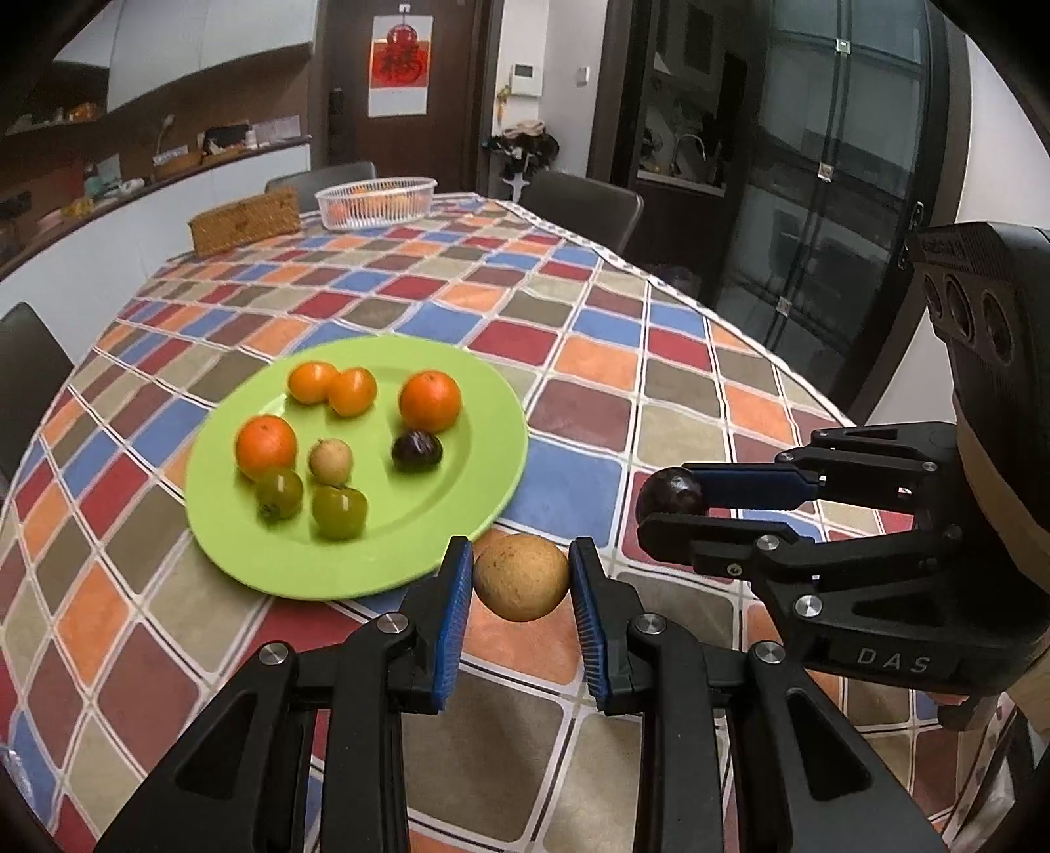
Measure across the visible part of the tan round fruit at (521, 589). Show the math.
Actual size ≈ 2.7 cm
Endpoints: (521, 533), (521, 623)
Apparent size = 623 - 533 = 90 px
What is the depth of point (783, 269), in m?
1.027
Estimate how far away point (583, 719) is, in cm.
13.9
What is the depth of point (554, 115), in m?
1.620
